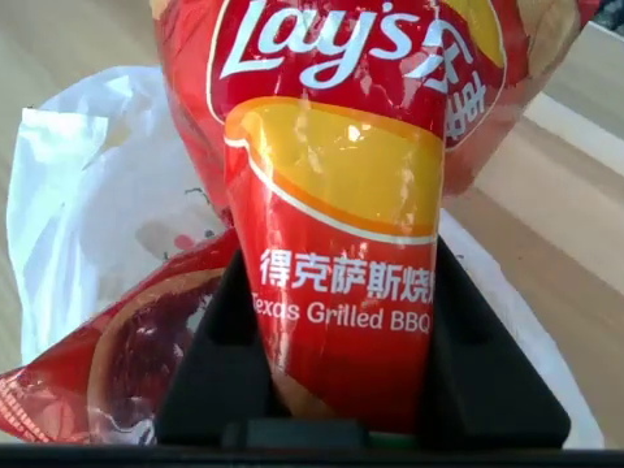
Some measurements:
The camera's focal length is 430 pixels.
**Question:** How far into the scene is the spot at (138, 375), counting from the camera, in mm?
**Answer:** About 85 mm

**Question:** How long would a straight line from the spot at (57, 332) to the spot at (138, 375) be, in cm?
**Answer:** About 10.8 cm

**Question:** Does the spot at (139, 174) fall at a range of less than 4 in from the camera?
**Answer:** No

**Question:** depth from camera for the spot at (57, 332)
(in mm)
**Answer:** About 169 mm

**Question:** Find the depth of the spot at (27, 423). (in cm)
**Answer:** About 8.7 cm

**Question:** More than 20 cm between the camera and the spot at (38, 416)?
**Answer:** No

